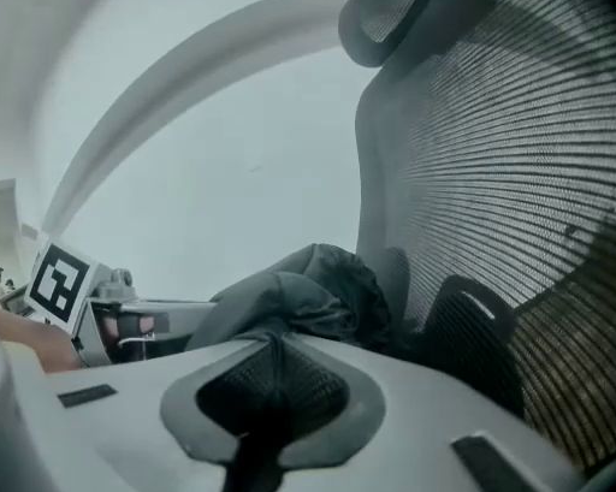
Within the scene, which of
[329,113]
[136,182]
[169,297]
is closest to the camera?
[329,113]

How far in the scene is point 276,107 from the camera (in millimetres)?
492

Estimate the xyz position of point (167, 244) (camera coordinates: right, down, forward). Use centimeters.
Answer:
(-62.1, 0.1, 66.9)

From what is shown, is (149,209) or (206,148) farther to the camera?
(149,209)

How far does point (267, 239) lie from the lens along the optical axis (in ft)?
2.076

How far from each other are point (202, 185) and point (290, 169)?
0.337 metres

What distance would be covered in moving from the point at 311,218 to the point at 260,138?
1.035 feet

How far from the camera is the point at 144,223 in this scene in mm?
644

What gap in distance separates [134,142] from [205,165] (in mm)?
440

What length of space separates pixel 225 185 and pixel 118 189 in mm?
655

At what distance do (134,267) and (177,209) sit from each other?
20.22 inches

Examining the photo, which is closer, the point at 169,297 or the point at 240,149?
the point at 240,149

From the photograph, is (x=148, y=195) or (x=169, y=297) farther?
(x=169, y=297)

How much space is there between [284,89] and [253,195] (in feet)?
1.229

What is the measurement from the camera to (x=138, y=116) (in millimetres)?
479

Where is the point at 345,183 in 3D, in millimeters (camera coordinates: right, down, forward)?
(123, -197, 557)

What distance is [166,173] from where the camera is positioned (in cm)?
57.1

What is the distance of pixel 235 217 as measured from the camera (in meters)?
0.613

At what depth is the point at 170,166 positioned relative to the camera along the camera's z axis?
1.840ft

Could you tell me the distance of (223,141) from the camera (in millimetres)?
531

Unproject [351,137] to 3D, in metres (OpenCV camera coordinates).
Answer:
(0.144, -0.333, 0.511)

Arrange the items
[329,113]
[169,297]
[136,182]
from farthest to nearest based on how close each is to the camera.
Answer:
[169,297]
[136,182]
[329,113]

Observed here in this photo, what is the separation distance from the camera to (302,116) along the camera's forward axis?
1.637 ft
